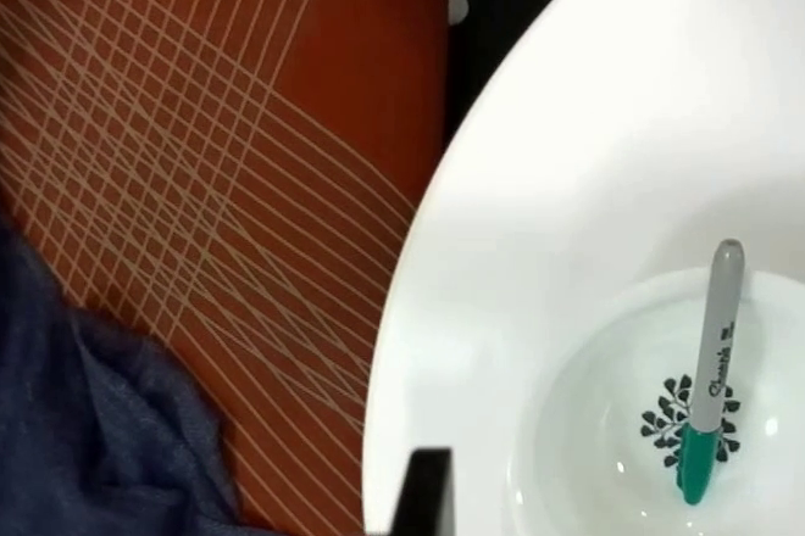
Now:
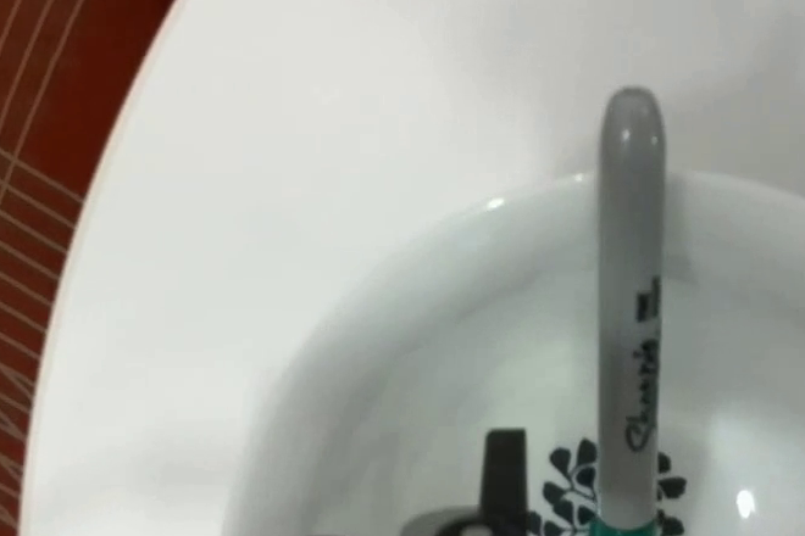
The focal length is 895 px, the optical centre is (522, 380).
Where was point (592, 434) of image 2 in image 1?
[690, 375]
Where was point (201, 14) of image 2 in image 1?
[491, 113]
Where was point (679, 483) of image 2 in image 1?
[736, 404]
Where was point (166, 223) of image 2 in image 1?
[461, 232]
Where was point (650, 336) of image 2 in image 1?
[727, 346]
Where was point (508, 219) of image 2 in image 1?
[664, 283]
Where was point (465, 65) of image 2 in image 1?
[640, 153]
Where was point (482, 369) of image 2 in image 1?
[635, 337]
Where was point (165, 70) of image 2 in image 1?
[468, 144]
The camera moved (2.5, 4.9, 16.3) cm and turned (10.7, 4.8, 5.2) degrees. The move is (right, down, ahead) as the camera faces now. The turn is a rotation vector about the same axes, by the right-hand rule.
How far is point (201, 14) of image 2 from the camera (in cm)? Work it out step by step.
Match in image 1: (491, 113)
Lens distortion: small
Corrected for the turn = (491, 113) rotated by (-10.7, -4.8, -5.2) degrees = (402, 293)
Disparity in y = 293 - 14 = 279 px
Pixels from centre = 293 - 380 = -87 px
Depth = (focal length * move down - pixels from centre * move ahead) / disparity = (895 * 4.9 - (-87) * 16.3) / 279 = (4385.5 - (-1418.1)) / 279 = 5803.6 / 279 = 20.8 cm
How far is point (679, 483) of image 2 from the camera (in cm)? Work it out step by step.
Match in image 1: (736, 404)
Lens distortion: small
Corrected for the turn = (736, 404) rotated by (-10.7, -4.8, -5.2) degrees = (670, 556)
Disparity in y = 556 - 483 = 73 px
Pixels from centre = 556 - 380 = 176 px
Depth = (focal length * move down - pixels from centre * move ahead) / disparity = (895 * 4.9 - 176 * 16.3) / 73 = (4385.5 - 2868.8) / 73 = 1516.7 / 73 = 20.8 cm
